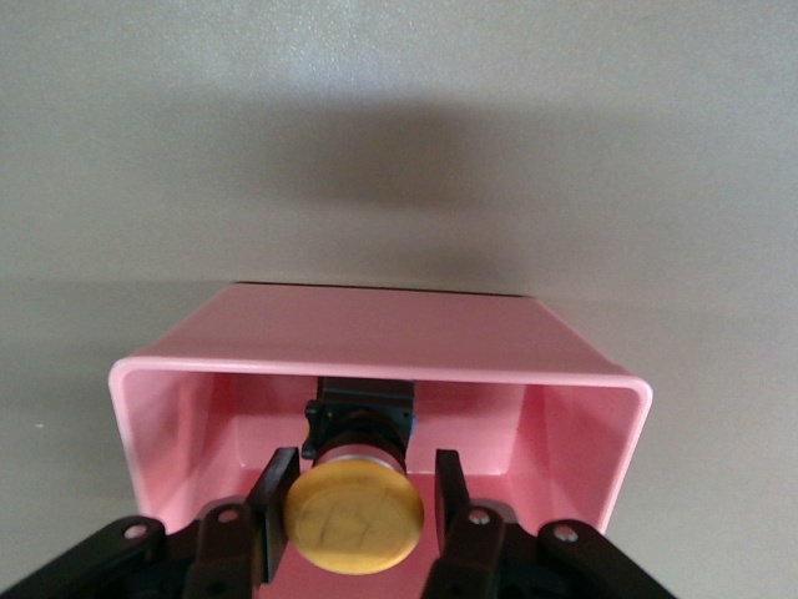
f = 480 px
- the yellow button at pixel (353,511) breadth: 4cm
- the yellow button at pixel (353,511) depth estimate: 13cm
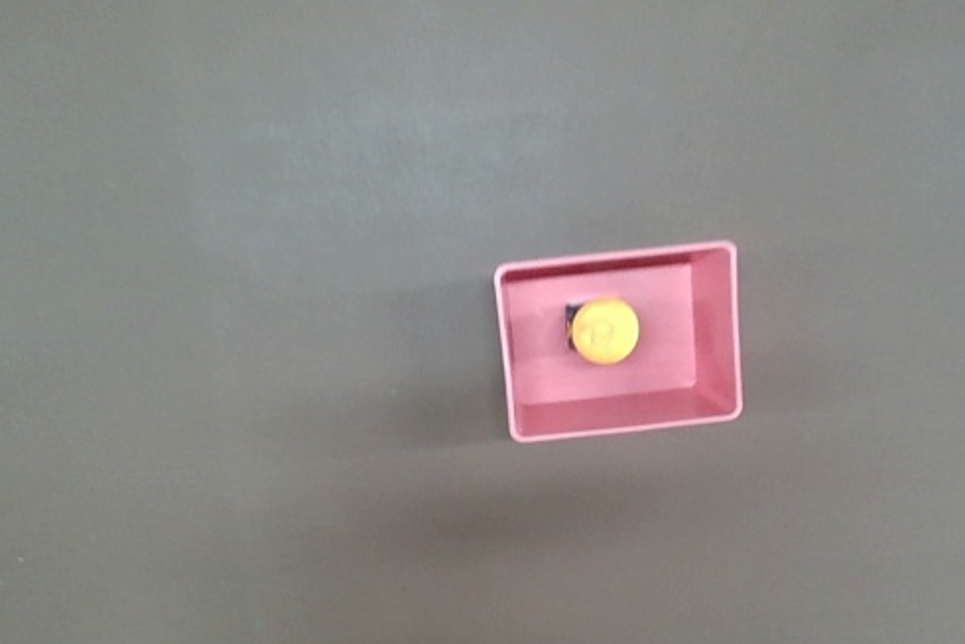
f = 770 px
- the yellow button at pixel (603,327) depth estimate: 44cm
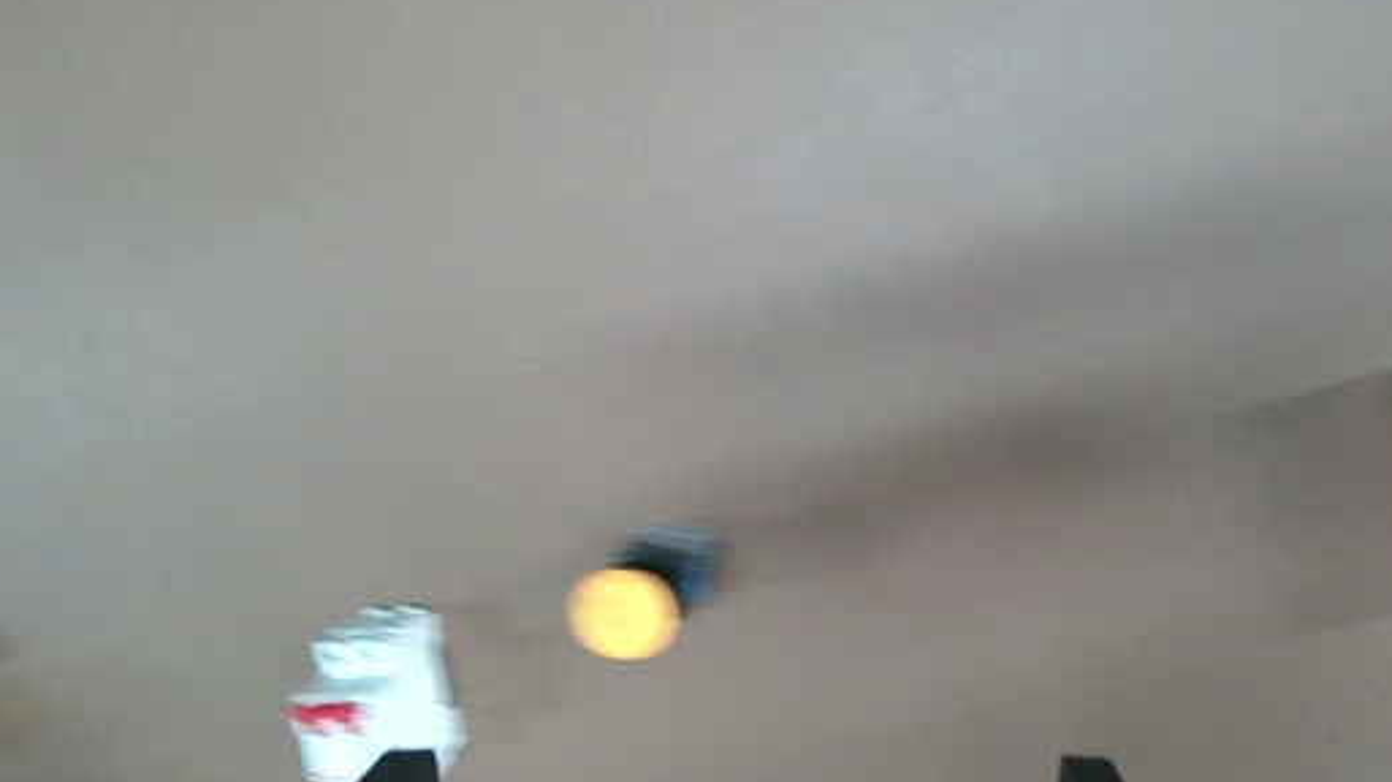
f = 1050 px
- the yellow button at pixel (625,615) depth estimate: 44cm
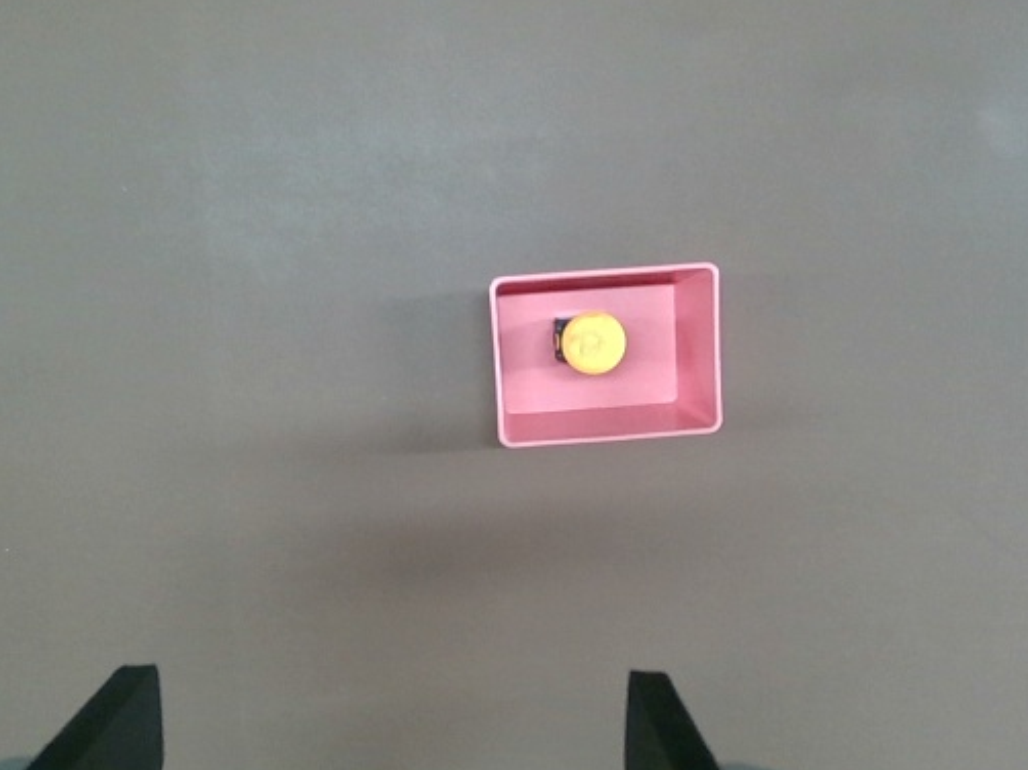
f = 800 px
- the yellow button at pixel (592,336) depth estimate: 49cm
